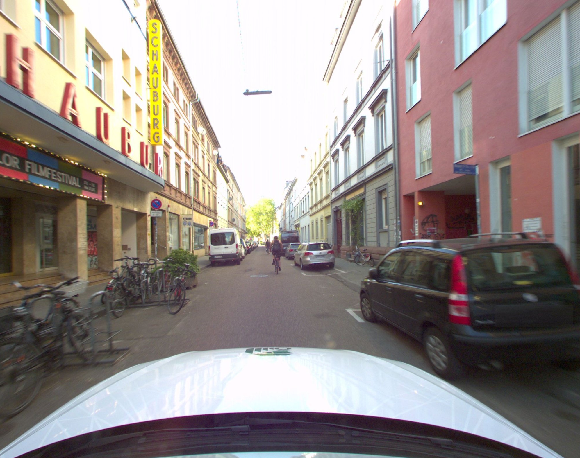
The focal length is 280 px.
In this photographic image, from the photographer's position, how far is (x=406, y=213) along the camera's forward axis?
12.1 meters

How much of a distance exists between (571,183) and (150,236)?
15212mm

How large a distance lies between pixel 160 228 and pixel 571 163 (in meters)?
17.6

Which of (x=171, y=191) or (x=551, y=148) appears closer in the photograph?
(x=551, y=148)

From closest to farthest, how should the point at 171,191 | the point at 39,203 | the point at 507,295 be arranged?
the point at 507,295
the point at 39,203
the point at 171,191

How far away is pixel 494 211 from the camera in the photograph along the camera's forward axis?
304 inches

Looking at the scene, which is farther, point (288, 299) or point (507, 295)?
point (288, 299)

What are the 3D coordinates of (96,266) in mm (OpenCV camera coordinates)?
(-8889, 1694, 12039)

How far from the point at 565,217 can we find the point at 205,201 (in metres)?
27.9

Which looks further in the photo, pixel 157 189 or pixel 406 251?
pixel 157 189

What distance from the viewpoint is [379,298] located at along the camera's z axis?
4.86 metres

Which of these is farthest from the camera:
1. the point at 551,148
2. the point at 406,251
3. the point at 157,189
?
the point at 157,189

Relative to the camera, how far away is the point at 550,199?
6.22 m

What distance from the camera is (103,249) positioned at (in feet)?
34.6

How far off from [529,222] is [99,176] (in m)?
12.7

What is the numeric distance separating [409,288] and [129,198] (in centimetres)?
1228

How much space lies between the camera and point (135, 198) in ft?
41.6

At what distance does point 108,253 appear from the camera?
10533 millimetres

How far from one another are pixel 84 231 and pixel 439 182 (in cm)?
1182

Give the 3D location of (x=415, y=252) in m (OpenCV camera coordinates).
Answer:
(1.65, 0.32, 3.92)

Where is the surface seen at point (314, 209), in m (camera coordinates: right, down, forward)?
(2.59, -2.10, 32.20)

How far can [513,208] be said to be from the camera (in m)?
7.02

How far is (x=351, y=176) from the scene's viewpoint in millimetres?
18661
